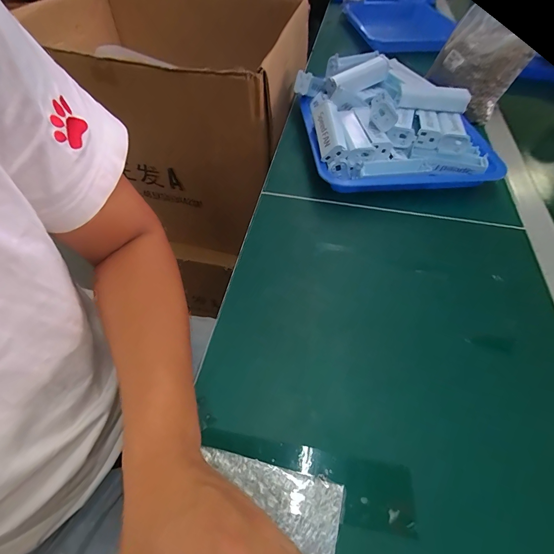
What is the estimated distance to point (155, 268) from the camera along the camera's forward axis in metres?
0.297

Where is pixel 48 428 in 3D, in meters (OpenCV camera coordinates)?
(-0.189, 0.125, 0.261)

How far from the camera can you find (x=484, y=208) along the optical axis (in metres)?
0.414

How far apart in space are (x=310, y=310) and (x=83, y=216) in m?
0.237

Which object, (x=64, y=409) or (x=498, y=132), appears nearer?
(x=64, y=409)

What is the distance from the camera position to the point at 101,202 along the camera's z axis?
261 mm

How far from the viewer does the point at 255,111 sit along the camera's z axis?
470 mm

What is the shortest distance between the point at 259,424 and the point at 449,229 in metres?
0.335

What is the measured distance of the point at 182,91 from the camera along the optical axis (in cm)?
46.9

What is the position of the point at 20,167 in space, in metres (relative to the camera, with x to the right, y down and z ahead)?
(-0.169, -0.072, 0.207)

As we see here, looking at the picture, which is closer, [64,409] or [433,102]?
[64,409]

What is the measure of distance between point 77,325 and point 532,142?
3.032ft

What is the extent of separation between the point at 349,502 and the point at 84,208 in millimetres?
305

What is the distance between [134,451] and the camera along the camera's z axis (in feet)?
0.658

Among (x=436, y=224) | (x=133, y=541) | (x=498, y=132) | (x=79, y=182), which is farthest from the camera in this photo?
(x=498, y=132)

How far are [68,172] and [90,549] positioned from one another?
0.367 metres

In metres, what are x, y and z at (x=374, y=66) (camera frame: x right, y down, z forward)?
(0.174, -0.374, 0.559)

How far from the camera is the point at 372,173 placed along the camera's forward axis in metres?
0.422

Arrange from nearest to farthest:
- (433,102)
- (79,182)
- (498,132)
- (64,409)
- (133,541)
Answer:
(133,541) < (79,182) < (64,409) < (433,102) < (498,132)

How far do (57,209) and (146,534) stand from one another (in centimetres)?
22.3

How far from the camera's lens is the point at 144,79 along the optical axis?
47.8cm

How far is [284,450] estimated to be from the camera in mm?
250

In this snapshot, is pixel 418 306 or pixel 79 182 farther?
pixel 418 306
